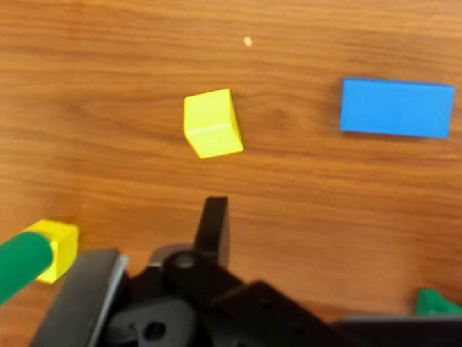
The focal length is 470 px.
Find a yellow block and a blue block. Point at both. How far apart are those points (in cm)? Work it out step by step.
Yellow block: at (209, 122), depth ≈ 29.0 cm
Blue block: at (388, 108), depth ≈ 27.5 cm
Offset in the image plane ≈ 10.7 cm
Depth offset = 29.0 − 27.5 = 1.5 cm
Straight-line distance = √(offset in the image plane² + depth offset²) = √(10.7² + 1.5²) = 10.8 cm
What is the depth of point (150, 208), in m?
0.329
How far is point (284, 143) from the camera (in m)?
0.308
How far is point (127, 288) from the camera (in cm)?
10.9
